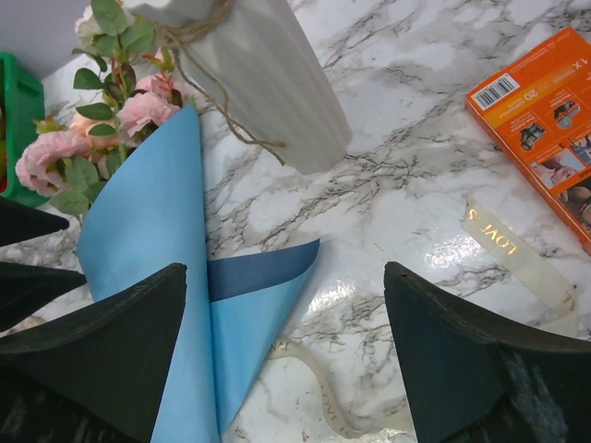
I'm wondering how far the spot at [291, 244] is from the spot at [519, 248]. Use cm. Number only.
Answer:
21.0
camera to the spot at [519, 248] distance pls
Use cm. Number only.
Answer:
30.7
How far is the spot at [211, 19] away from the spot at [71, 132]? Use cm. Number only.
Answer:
34.9
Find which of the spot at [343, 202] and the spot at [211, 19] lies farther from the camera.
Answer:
spot at [343, 202]
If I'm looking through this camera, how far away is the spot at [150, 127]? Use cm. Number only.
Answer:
41.5
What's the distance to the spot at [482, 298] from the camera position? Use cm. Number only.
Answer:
30.9
